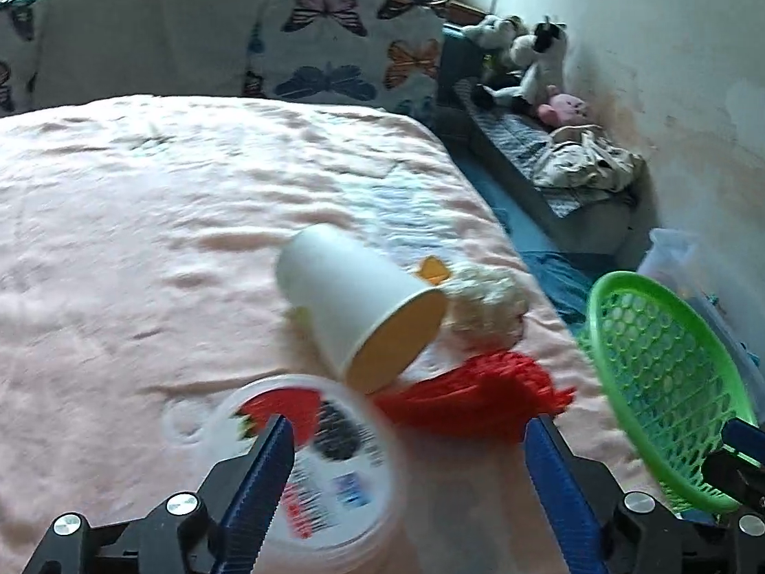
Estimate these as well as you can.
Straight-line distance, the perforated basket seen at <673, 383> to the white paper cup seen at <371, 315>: 0.45 m.
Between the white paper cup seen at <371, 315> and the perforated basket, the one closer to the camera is the white paper cup.
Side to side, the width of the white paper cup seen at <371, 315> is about 0.06 m.
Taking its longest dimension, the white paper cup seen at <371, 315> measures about 0.09 m.
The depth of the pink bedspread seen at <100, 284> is 0.22 m.
